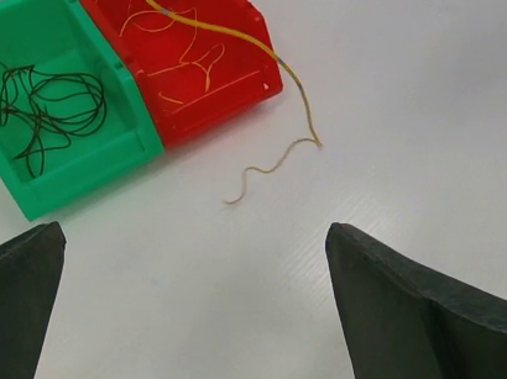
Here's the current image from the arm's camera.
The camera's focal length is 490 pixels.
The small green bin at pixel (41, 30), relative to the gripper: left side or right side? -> left
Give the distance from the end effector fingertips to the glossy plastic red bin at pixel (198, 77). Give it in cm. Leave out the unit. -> 33.1
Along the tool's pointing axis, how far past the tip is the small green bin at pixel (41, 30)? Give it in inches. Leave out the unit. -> 12.1
